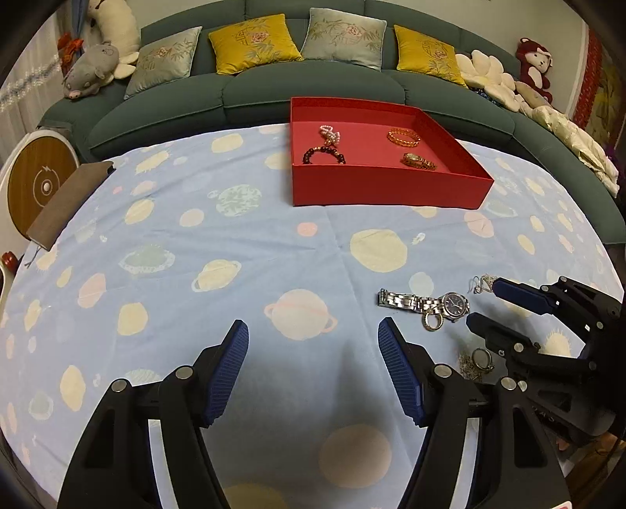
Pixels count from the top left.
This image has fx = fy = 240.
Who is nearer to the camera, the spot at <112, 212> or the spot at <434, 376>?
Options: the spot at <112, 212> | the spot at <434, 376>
the spot at <434, 376>
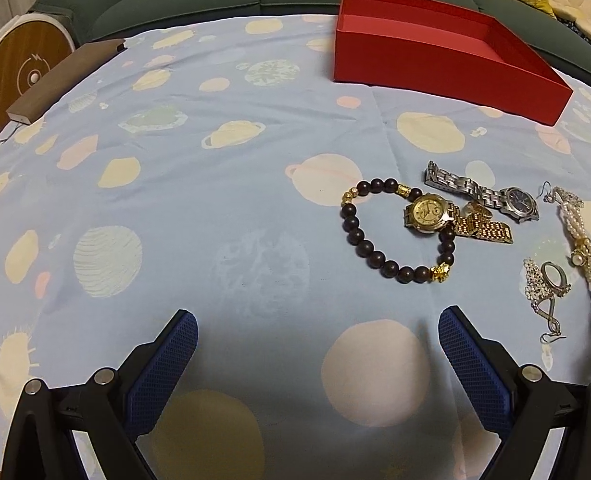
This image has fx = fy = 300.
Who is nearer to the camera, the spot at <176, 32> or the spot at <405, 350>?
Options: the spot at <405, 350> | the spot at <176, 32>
the spot at <405, 350>
